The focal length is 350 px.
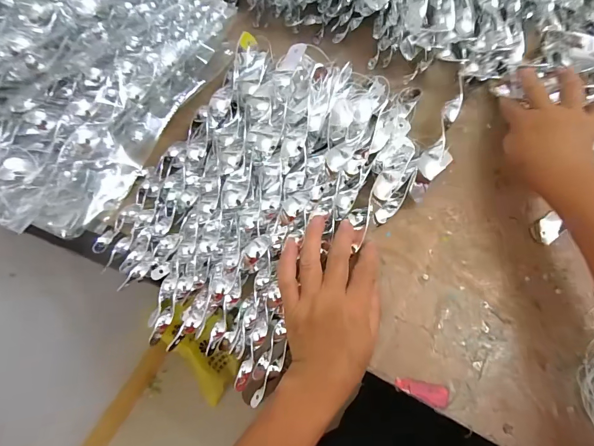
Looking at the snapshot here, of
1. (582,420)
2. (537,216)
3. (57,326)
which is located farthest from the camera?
(57,326)

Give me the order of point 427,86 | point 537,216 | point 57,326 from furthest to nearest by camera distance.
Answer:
point 57,326, point 427,86, point 537,216

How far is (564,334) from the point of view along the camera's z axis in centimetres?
31.2

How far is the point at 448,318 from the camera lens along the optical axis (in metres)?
0.33

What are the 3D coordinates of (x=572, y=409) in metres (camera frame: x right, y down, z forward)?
(0.250, 0.170, 0.290)

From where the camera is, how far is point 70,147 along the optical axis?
0.34 metres

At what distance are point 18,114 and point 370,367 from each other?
0.38m

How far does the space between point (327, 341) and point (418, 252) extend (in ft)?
0.46

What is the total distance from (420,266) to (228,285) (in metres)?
0.20

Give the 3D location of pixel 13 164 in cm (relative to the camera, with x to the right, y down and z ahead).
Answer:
(-23.7, -4.9, 31.9)

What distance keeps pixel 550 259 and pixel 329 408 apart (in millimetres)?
272

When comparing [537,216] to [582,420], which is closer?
[582,420]

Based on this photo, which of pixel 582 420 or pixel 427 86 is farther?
pixel 427 86

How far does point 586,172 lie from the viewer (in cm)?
28.3

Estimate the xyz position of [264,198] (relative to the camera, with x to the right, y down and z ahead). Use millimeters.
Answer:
(-29, -22, 325)

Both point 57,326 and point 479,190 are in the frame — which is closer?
point 479,190

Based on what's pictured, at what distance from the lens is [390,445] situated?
48.5 cm

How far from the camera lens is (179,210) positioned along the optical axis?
13.94 inches

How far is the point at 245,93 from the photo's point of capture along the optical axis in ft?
1.25

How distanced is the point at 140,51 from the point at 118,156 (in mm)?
109

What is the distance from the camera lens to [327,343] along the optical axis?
29.2 cm

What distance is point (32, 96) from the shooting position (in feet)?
1.09

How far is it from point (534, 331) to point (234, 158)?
339 mm
